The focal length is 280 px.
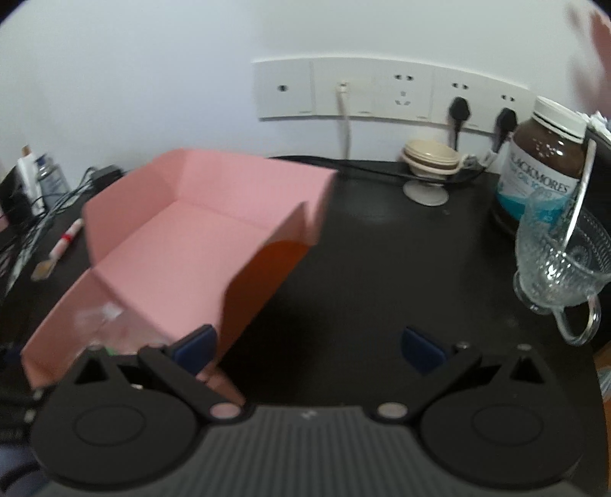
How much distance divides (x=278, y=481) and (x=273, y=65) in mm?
424

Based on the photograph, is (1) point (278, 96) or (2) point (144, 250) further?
(1) point (278, 96)

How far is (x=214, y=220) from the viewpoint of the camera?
0.24 metres

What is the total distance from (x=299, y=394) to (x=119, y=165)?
55.5 cm

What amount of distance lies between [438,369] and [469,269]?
0.716 feet

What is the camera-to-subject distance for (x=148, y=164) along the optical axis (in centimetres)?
22.2

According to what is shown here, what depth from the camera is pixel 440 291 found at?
0.772ft

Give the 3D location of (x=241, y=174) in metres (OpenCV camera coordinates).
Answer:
(-0.056, -0.074, 0.231)

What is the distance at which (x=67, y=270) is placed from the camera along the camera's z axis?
286mm

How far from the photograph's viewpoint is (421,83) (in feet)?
1.02

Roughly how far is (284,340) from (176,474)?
7.17 inches

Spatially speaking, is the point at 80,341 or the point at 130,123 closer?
the point at 80,341

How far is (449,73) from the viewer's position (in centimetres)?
29.1

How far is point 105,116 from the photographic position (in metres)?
0.39

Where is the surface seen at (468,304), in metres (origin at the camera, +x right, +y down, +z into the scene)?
(0.146, 0.039, 0.222)

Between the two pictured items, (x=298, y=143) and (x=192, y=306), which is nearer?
(x=192, y=306)

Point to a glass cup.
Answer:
[561,264]

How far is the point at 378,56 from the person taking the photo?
0.983 ft

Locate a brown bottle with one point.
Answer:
[546,172]
